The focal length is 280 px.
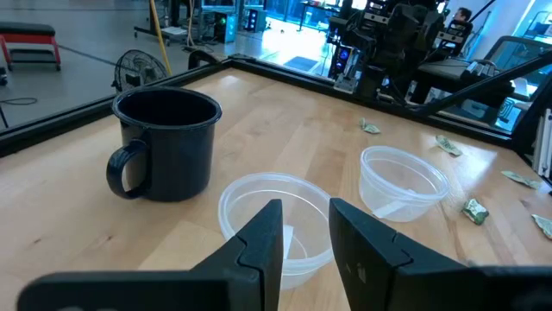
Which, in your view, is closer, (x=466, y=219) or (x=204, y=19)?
(x=466, y=219)

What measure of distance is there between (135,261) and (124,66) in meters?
1.940

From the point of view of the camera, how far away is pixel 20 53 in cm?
282.8

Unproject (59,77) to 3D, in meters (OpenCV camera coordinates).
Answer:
(-2.220, -0.827, 2.805)

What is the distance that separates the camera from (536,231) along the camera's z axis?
1.229 ft

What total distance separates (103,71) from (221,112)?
3607 millimetres

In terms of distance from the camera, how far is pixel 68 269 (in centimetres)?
21.0

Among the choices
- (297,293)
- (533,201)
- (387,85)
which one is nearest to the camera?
(297,293)

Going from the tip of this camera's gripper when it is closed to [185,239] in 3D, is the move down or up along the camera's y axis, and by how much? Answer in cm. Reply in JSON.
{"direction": "down", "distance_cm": 5.4}

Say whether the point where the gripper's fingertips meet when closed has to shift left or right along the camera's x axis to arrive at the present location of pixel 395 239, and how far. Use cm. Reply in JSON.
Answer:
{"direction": "right", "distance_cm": 1.9}

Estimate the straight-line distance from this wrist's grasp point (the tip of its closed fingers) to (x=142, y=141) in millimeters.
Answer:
192

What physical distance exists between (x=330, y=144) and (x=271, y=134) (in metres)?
0.104

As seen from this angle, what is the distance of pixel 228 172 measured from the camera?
354 millimetres

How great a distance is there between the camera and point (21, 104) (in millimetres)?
2228

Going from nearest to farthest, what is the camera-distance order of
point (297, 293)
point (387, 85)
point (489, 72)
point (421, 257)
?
1. point (421, 257)
2. point (297, 293)
3. point (387, 85)
4. point (489, 72)

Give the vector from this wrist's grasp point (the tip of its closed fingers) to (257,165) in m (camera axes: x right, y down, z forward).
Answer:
(-0.039, -0.010, 0.271)

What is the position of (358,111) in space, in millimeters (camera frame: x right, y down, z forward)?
(188, -111, 658)

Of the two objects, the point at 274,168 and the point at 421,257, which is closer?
the point at 421,257

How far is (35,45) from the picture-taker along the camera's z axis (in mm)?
2909

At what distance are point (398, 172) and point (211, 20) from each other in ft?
15.548

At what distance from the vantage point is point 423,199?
294 millimetres

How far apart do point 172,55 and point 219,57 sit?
133.51 inches

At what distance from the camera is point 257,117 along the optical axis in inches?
20.47

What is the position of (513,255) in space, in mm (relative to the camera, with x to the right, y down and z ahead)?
(273, 112, 321)

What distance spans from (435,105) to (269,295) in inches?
29.32

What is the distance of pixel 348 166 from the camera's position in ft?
1.404

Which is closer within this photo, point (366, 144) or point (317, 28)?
point (366, 144)
